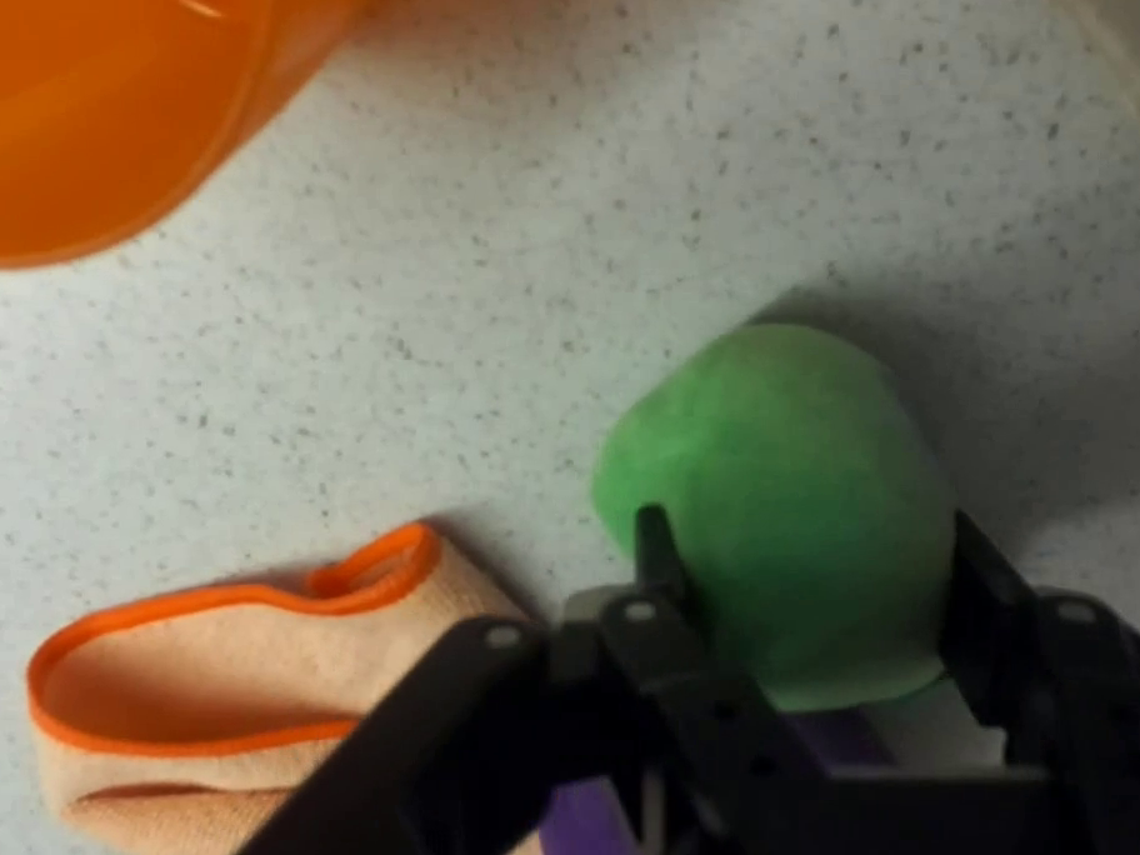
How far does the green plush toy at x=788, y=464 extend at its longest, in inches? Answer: I'd say 2.7 inches.
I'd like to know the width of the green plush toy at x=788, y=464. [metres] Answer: I'd put it at 0.048 metres.
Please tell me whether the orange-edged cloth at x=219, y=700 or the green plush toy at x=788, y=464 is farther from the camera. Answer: The farther one is the orange-edged cloth.
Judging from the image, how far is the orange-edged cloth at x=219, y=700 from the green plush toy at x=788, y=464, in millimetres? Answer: Roughly 168 millimetres in a straight line.
